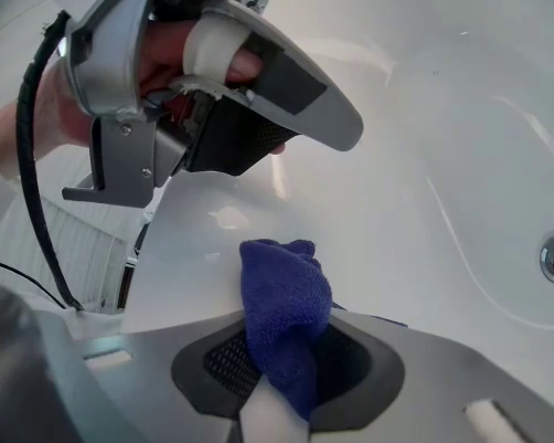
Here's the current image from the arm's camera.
how far the point at (246,140) from the point at (326,119)
Answer in m. No need to be exact. Leave out the unit. -> 0.06
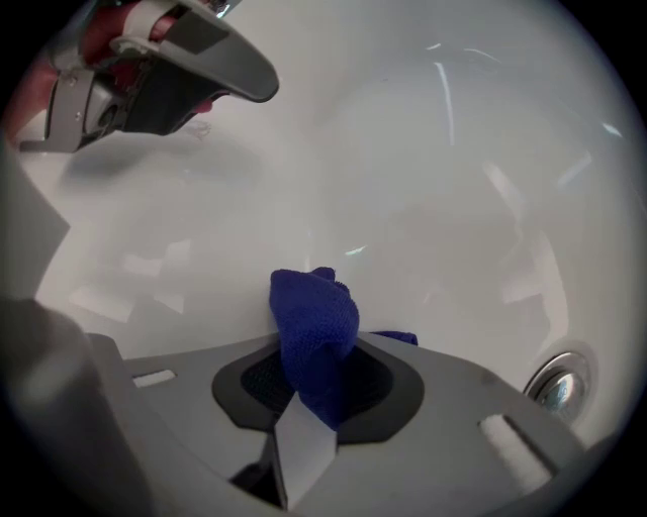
how far the point at (217,132) from the point at (214,135)
Answer in m. No need to be exact. Leave out the unit. -> 0.01
